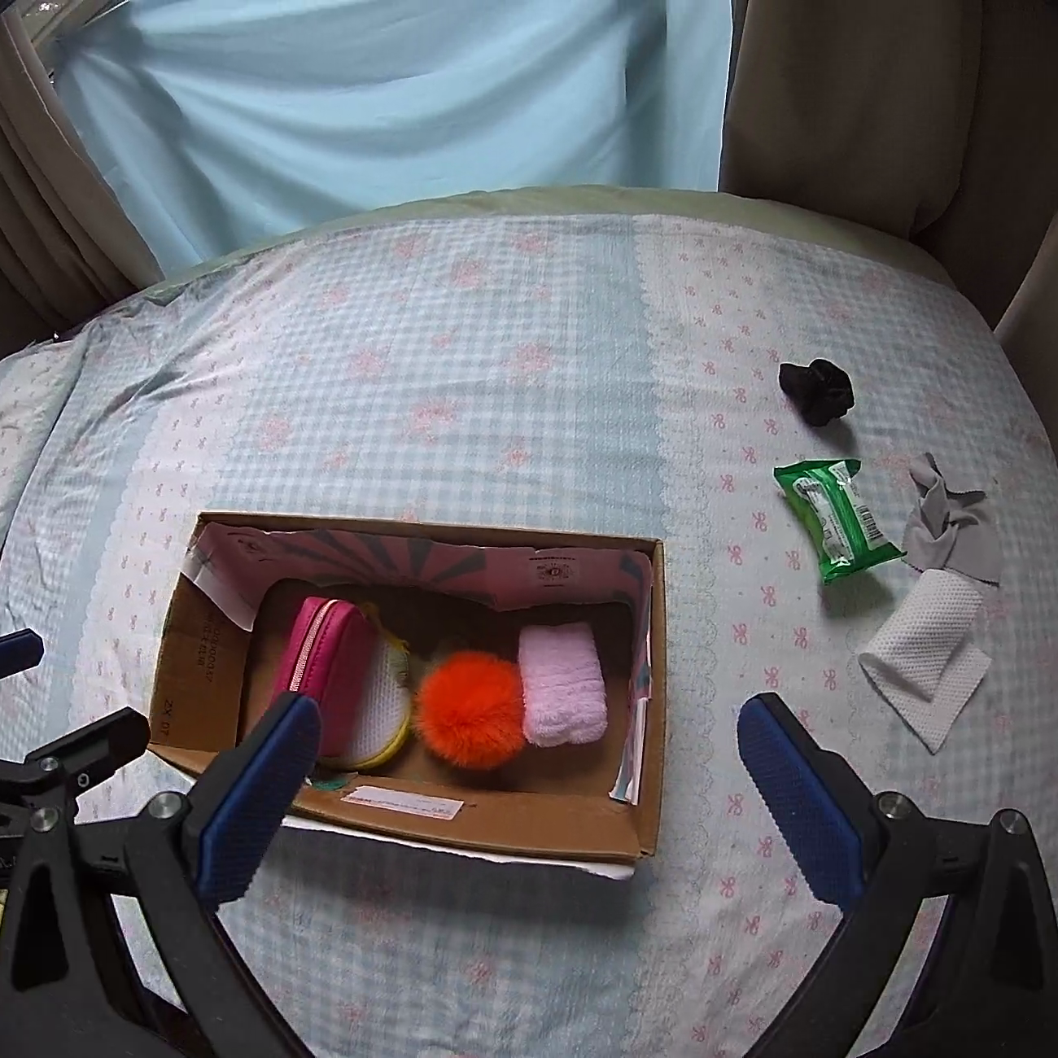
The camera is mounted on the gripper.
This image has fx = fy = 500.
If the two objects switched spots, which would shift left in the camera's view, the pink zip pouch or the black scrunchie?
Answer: the black scrunchie
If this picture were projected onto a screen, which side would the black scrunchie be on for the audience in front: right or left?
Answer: right
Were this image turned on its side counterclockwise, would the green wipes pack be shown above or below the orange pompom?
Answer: above
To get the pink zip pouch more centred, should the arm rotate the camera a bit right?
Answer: no
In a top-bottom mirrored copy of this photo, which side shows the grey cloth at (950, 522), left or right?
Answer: right
